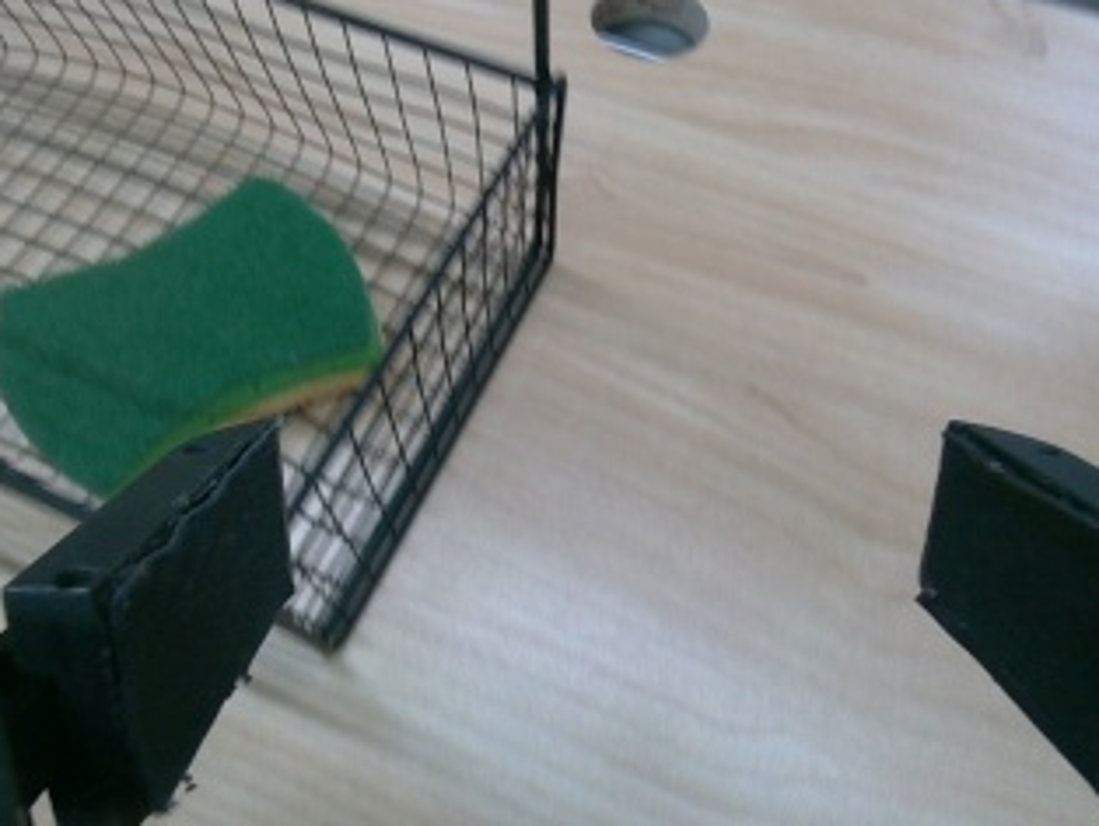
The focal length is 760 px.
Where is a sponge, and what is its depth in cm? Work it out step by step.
Location: (176, 344)
Opposite edges: (11, 412), (354, 260)
Size in the image = √((354 − 11)² + (412 − 260)²) = 375 px
Actual size ≈ 11.1 cm
Depth = focal length × actual size ÷ size in the image = 760 × 11.1 ÷ 375 = 22.5 cm
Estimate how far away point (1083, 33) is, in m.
0.320
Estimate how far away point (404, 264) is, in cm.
25.7
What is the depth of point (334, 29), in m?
0.311
